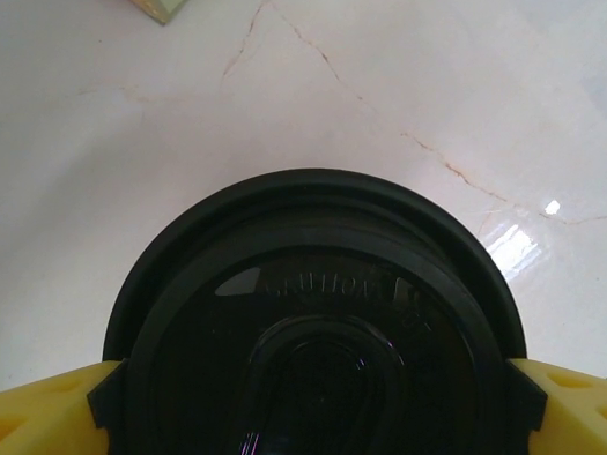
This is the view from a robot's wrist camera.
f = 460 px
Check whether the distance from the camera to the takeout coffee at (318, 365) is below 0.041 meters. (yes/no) No
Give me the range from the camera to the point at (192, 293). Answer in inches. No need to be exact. Approximately 3 inches
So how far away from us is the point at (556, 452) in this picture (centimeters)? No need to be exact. Approximately 7 centimeters
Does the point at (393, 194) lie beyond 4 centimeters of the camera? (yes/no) Yes
